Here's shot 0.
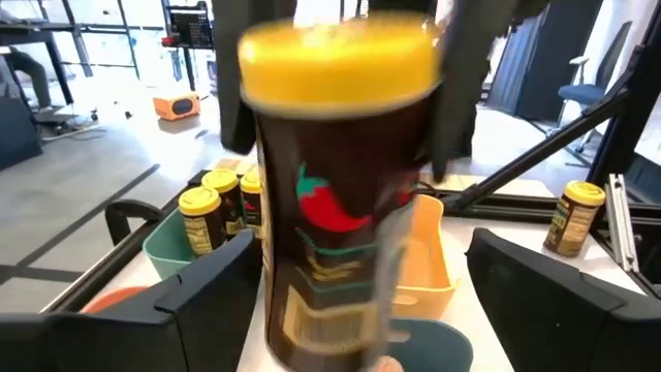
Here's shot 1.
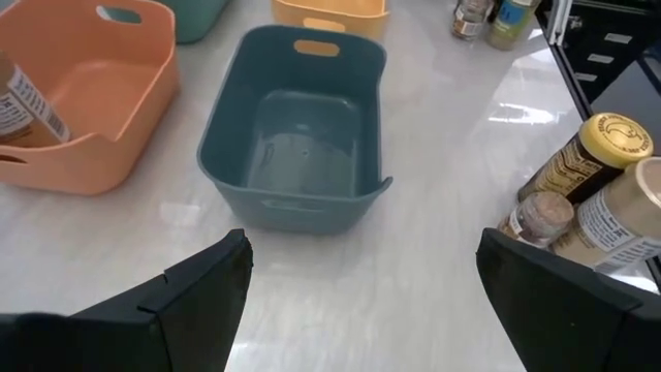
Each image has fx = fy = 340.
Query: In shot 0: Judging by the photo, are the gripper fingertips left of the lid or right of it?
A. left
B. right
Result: B.
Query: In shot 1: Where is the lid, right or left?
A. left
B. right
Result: B.
